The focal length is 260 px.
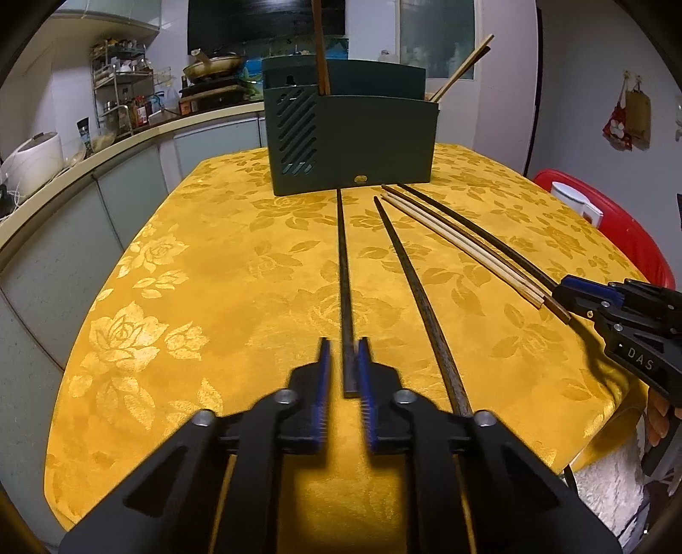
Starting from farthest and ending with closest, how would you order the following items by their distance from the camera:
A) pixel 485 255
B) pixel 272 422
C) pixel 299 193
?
1. pixel 299 193
2. pixel 485 255
3. pixel 272 422

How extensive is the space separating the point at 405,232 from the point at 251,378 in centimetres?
17.3

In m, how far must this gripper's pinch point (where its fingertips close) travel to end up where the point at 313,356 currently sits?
0.014

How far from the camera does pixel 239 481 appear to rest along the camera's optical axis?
1.73 inches

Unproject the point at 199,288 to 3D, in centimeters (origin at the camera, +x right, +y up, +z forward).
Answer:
(-10.1, -0.4, 17.0)

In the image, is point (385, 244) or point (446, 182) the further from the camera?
point (446, 182)

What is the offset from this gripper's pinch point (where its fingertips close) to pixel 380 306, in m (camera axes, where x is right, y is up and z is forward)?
(0.025, 0.021, 0.026)

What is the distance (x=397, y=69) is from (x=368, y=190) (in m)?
0.177

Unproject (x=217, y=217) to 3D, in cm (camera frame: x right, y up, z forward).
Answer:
(-13.2, 7.0, 25.5)

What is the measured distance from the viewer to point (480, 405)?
0.343ft

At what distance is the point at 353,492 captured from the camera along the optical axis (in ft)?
0.261

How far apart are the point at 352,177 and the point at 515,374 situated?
268mm

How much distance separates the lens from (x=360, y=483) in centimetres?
8.3

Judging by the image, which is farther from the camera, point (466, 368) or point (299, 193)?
point (299, 193)

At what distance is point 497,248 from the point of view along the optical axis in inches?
8.22

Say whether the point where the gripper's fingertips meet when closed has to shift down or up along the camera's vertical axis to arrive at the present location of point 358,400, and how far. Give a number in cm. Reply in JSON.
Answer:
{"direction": "down", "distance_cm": 1.9}

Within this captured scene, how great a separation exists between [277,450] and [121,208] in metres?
0.897

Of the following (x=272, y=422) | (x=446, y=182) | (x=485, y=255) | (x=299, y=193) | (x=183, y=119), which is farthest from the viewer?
(x=183, y=119)

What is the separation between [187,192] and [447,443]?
1.359 feet

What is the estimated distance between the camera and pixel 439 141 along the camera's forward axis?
97.2 cm

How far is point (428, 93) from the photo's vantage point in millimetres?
937

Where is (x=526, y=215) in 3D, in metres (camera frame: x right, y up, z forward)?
(0.242, 0.088, 0.272)

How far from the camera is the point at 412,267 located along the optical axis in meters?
0.184

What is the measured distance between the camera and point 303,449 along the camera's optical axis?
64 mm

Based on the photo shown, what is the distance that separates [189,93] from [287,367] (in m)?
1.255

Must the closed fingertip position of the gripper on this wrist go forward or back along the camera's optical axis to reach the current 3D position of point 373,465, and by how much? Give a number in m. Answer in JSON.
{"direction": "back", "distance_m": 0.042}

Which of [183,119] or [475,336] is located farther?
[183,119]
